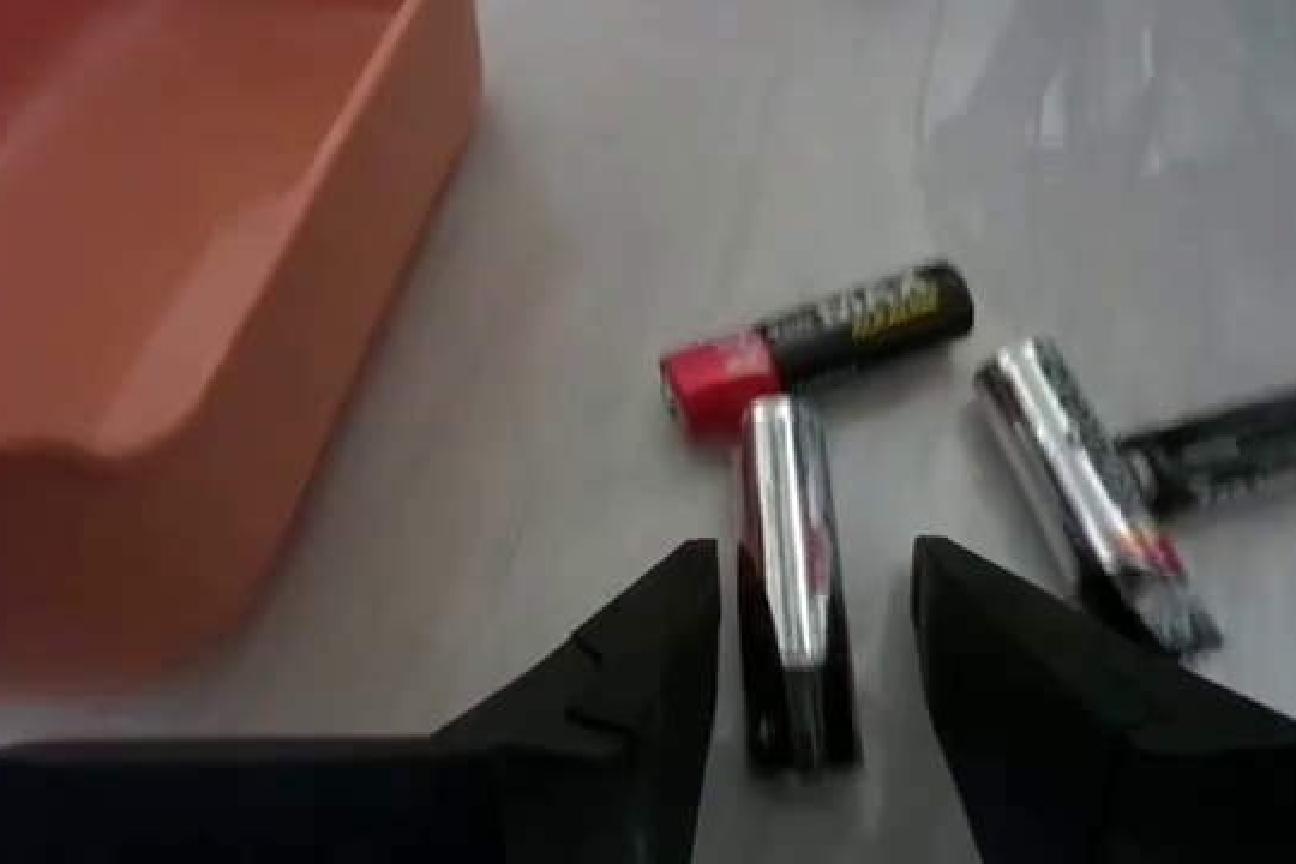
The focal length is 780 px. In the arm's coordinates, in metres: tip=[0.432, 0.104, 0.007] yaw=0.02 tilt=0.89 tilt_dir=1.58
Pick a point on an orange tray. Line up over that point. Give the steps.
Orange tray: pixel (217, 140)
Where the gripper would land: (813, 574)
Offset right in the picture ≈ -0.111 m
Offset up in the picture ≈ 0.086 m
Picture right, in the arm's axes = (cos(yaw), sin(yaw)) = (cos(0.02), sin(0.02)) = (1.000, 0.020)
Picture up, in the arm's axes = (-sin(yaw), cos(yaw)) = (-0.020, 1.000)
Move = offset right × picture right + offset up × picture up = -0.111 × (1.000, 0.020) + 0.086 × (-0.020, 1.000) = (-0.113, 0.084) m
New position = tip + move = (0.432, 0.104) + (-0.113, 0.084) = (0.319, 0.188) m
Distance to move = √((-0.113)² + 0.084²) = 0.141 m
Lined up to begin with (within 0.02 m)? 0.141 ≥ 0.02, so no
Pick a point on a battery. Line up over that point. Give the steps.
Battery: pixel (898, 313)
Where the gripper would land: (813, 574)
Offset right in the picture ≈ 0.015 m
Offset up in the picture ≈ 0.039 m
Picture right, in the arm's axes = (cos(yaw), sin(yaw)) = (cos(0.02), sin(0.02)) = (1.000, 0.020)
Picture up, in the arm's axes = (-sin(yaw), cos(yaw)) = (-0.020, 1.000)
Move = offset right × picture right + offset up × picture up = 0.015 × (1.000, 0.020) + 0.039 × (-0.020, 1.000) = (0.014, 0.039) m
New position = tip + move = (0.432, 0.104) + (0.014, 0.039) = (0.446, 0.143) m
Distance to move = √(0.014² + 0.039²) = 0.041 m
Lined up to begin with (within 0.02 m)? 0.041 ≥ 0.02, so no
